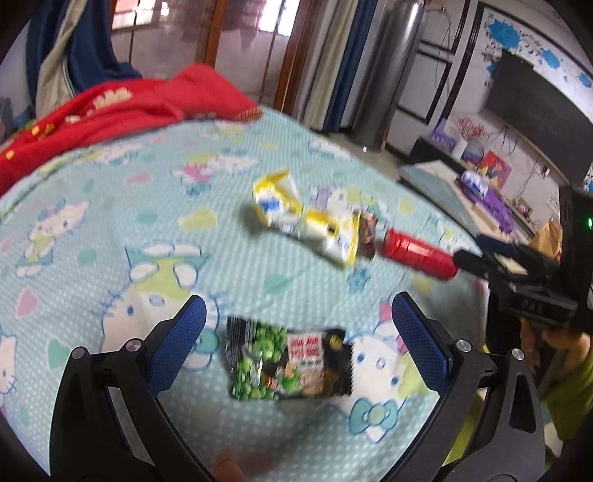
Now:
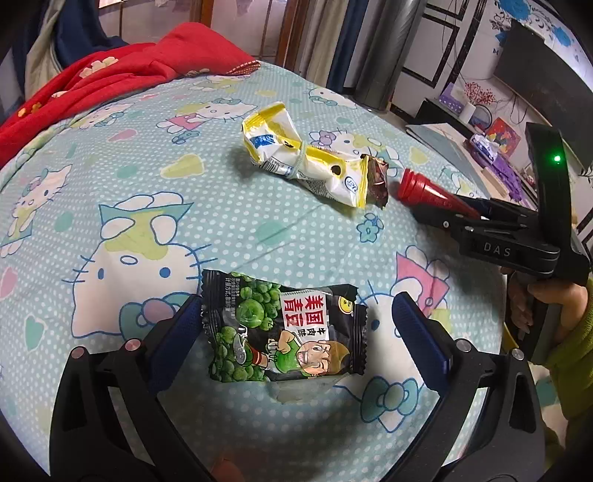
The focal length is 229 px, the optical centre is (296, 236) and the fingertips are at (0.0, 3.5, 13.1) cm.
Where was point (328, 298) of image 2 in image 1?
[323, 337]
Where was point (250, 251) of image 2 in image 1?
[260, 299]
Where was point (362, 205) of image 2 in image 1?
[352, 261]
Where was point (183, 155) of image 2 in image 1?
[198, 208]
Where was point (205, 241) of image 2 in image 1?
[223, 289]
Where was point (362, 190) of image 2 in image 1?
[352, 248]
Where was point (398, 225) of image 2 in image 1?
[383, 275]
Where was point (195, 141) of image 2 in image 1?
[208, 194]
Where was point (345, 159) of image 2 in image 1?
[339, 220]
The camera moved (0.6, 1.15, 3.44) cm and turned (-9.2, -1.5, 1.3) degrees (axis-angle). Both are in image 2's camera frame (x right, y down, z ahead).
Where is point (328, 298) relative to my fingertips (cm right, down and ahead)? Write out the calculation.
In image 1: (323, 337)
Lens distortion: small
With the camera's turn undone = (323, 337) rotated by (9.2, 1.5, -1.3) degrees = (329, 295)
Disparity in y = 295 − 298 = -3 px, too small to triangulate
Estimated depth ≈ 10.2 cm
Right of the camera ≈ 1.5 cm
Down from the camera ≈ 2.9 cm
Offset = (right, down, depth) − fingertips = (1.5, 2.9, 10.2) − (0.0, 3.5, 13.1) = (1.5, -0.6, -2.9) cm
Between the fingers? maybe
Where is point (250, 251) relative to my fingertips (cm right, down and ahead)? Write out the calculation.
In image 1: (260, 299)
Lens distortion: small
With the camera's turn undone = (260, 299) rotated by (9.2, 1.5, -1.3) degrees = (268, 261)
Disparity in x = 268 − 250 = 18 px
Pixels from centre = 268 − 296 = -28 px
Depth = (focal length × move right − pixels from centre × move ahead) ÷ disparity = (229 × 0.6 − (-28) × 3.44) ÷ 18 = (137.4 − (-96.32)) ÷ 18 = 233.72 ÷ 18 = 13.0 cm
Right of the camera = (x − centre x) × depth ÷ focal length = (250 − 296) × 13.0 ÷ 229 = -2.6 cm
Down from the camera = (y − centre y) × depth ÷ focal length = (251 − 236) × 13.0 ÷ 229 = 0.9 cm
Offset = (right, down, depth) − fingertips = (-2.6, 0.9, 13.0) − (0.0, 3.5, 13.1) = (-2.6, -2.6, -0.1) cm
Between the fingers? no
